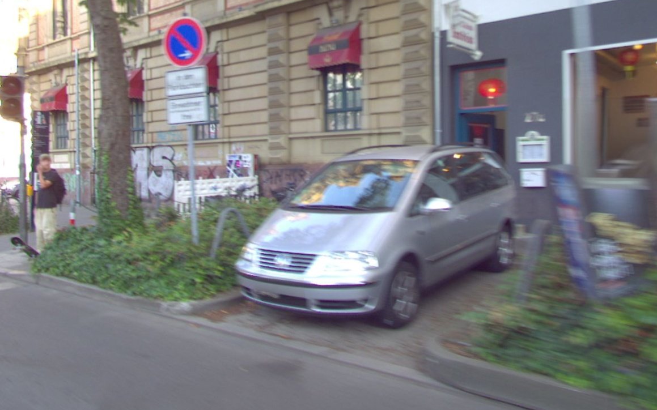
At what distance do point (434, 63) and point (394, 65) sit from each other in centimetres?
88

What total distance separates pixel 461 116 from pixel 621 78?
5635mm

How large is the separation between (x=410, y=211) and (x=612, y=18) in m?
6.12

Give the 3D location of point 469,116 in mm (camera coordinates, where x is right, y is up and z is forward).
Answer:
(2832, 1733, 11355)

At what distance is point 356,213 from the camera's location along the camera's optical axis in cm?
548

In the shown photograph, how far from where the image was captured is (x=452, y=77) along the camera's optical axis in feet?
36.5

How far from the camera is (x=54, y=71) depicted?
20293 millimetres

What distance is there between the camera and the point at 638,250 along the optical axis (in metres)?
3.75

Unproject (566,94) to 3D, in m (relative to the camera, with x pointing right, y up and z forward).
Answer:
(4.06, 1.84, 9.63)

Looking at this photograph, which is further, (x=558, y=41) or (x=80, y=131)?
(x=80, y=131)

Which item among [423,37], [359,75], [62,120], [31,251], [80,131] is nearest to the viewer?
[31,251]

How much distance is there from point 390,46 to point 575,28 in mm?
3584

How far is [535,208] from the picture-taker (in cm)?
1020

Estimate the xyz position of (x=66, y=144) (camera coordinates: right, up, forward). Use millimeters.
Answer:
(-9564, 2133, 20278)

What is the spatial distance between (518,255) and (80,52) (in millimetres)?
16906

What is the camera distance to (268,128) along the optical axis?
13703 millimetres

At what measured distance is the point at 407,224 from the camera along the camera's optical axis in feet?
17.9

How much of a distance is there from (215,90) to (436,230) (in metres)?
11.3

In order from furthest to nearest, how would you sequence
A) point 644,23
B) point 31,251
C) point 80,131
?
point 80,131 → point 31,251 → point 644,23

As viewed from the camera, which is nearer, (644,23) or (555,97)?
(644,23)

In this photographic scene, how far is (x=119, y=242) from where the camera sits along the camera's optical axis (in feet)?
25.2

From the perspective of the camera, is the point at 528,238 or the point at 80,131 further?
the point at 80,131

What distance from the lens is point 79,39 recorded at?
19227 mm
